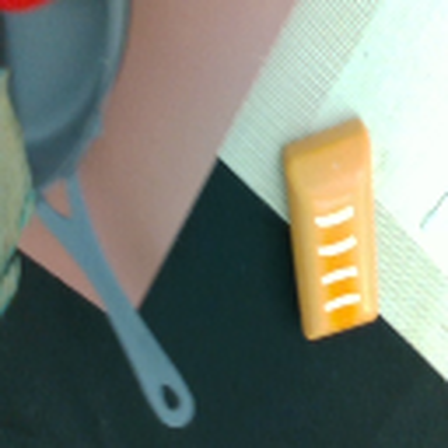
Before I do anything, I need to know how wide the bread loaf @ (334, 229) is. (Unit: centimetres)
I'd put it at 4.6 centimetres.
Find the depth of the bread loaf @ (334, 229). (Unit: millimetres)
The bread loaf @ (334, 229) sits about 250 millimetres away.
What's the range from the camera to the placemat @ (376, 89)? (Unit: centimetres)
It's roughly 25.4 centimetres from the lens.
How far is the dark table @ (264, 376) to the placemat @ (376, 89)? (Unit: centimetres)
They're about 16.7 centimetres apart.
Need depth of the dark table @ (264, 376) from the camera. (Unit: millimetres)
Estimated at 315 millimetres.
